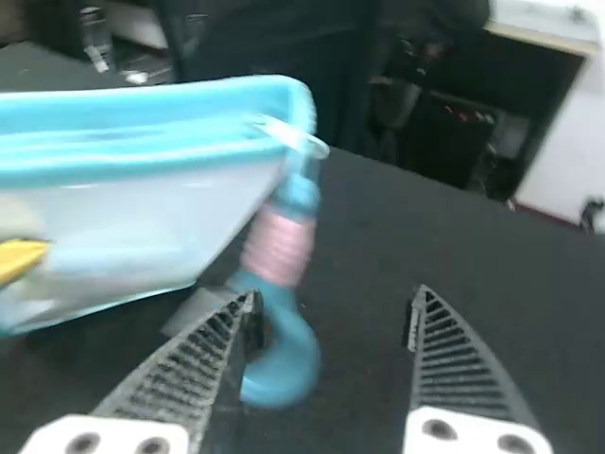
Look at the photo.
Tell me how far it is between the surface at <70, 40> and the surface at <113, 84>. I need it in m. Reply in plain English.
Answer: The surface at <70, 40> and the surface at <113, 84> sit about 1.269 metres from each other.
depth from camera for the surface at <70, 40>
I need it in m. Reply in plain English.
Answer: The range from the camera to the surface at <70, 40> is 1.576 metres.
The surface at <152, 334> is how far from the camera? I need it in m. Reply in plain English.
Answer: Along the camera's viewing axis, the surface at <152, 334> is 0.278 metres out.
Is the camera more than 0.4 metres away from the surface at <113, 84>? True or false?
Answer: true
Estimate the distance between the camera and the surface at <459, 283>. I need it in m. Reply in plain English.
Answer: In this image, the depth of the surface at <459, 283> is roughly 0.341 metres.
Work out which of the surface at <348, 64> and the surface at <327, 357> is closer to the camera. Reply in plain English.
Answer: Of the surface at <327, 357> and the surface at <348, 64>, the one nearer the lens is the surface at <327, 357>.
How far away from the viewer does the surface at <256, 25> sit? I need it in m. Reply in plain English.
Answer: The distance from the camera to the surface at <256, 25> is 0.666 metres.
